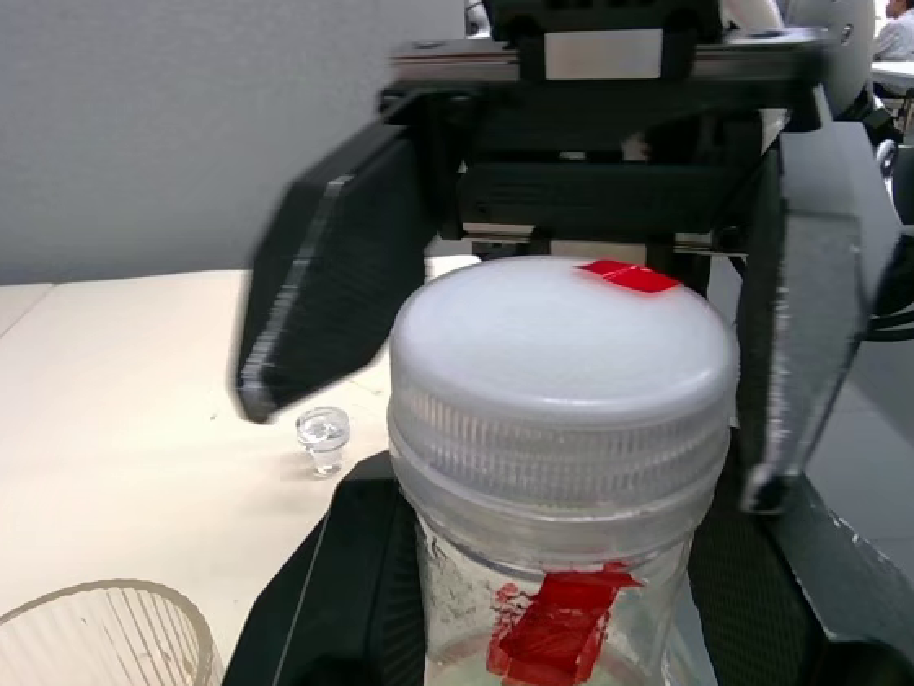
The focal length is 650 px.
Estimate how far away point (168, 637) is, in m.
0.183
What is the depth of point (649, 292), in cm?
7.0
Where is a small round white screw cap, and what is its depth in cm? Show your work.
Pixel: (561, 367)
Opposite edges: (390, 404), (730, 412)
Size in pixels = sqrt((730 - 390)^2 + (412 - 404)^2) = 340 px
Real size: about 3.3 cm
Depth = focal length * real size / size in pixels = 650 * 3.3 / 340 = 6.3 cm
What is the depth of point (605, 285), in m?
0.071
